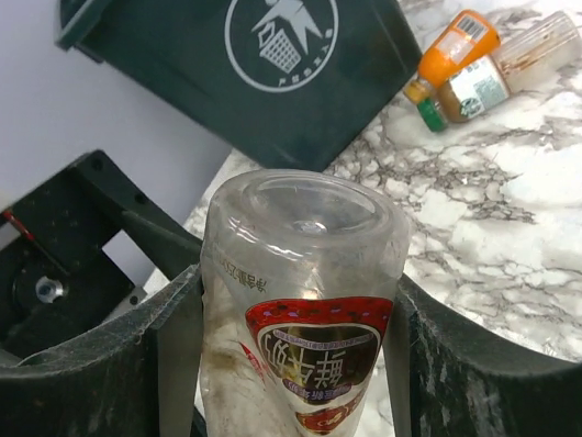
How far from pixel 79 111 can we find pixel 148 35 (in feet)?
1.10

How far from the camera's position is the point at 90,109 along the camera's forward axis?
687 mm

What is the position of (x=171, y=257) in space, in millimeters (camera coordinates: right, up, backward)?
(-72, -24, -265)

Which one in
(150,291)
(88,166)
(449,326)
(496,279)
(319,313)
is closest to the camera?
(449,326)

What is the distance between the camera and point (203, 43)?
0.43 metres

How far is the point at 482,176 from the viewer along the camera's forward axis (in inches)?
17.55

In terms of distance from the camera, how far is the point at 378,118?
0.59 meters

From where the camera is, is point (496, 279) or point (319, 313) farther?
point (496, 279)

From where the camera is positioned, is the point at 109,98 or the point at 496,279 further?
the point at 109,98

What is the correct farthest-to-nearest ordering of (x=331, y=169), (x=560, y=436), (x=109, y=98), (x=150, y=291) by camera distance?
(x=150, y=291)
(x=109, y=98)
(x=331, y=169)
(x=560, y=436)

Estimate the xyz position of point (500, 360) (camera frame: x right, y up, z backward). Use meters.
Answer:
(0.033, -0.022, -0.065)

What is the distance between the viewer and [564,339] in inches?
13.02

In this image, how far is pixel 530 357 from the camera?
6.7cm

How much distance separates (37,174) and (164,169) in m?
0.19

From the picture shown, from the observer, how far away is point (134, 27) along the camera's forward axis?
1.306 ft

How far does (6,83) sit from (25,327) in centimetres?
52.3

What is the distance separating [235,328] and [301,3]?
0.41m

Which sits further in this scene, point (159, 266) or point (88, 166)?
point (159, 266)

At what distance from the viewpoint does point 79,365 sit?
0.229 feet

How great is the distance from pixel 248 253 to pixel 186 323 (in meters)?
0.02

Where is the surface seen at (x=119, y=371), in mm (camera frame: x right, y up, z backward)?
(-29, -26, -74)

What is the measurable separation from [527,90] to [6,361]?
51.1 centimetres

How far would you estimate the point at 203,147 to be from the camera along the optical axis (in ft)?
2.66
